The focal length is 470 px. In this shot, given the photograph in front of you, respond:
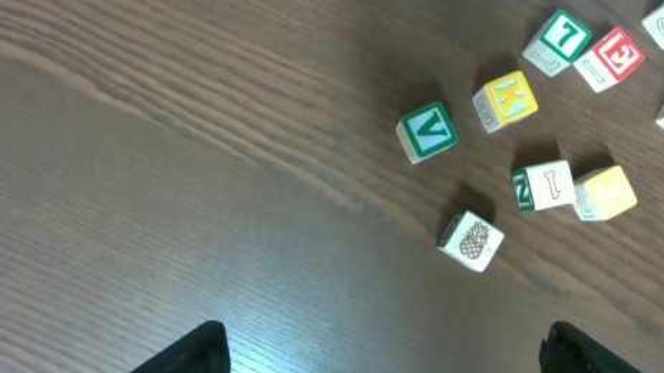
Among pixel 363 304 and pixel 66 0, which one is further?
pixel 66 0

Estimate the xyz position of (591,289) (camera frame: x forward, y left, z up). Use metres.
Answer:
(0.321, -0.190, -0.075)

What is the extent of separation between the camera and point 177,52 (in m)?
0.341

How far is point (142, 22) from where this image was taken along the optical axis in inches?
13.52

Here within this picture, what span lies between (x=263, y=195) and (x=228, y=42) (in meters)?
0.113

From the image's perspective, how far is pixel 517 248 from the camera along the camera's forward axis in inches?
12.79

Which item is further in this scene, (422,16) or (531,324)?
(422,16)

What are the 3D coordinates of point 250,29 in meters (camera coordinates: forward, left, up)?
(0.342, 0.058, 0.113)

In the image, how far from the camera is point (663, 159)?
0.329 metres

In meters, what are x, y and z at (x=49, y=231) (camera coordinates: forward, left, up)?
(0.331, 0.187, -0.030)

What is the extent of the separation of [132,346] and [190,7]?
23.7cm

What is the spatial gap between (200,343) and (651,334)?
1.171ft

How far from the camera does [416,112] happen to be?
304 mm

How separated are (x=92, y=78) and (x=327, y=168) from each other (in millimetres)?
174

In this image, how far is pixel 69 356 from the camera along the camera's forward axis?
0.323 metres

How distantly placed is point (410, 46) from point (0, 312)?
33.0 cm

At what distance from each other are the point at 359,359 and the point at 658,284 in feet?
0.749

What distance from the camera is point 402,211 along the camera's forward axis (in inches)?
12.93

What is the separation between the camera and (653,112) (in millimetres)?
332

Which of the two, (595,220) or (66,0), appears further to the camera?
(66,0)

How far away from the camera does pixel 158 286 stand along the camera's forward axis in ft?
1.071
